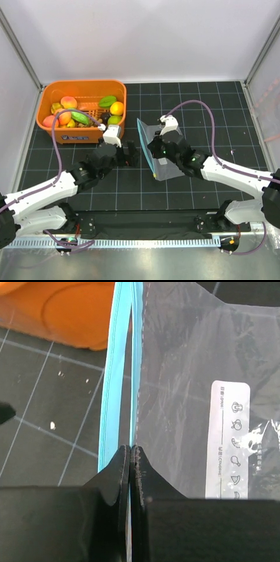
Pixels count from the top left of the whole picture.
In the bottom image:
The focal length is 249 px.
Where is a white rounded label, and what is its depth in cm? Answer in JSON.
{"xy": [229, 439], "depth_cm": 25.9}
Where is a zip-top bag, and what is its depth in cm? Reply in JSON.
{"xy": [203, 348], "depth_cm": 28.0}
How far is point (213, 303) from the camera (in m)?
0.287
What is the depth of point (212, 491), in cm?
25.6
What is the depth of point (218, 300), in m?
0.288
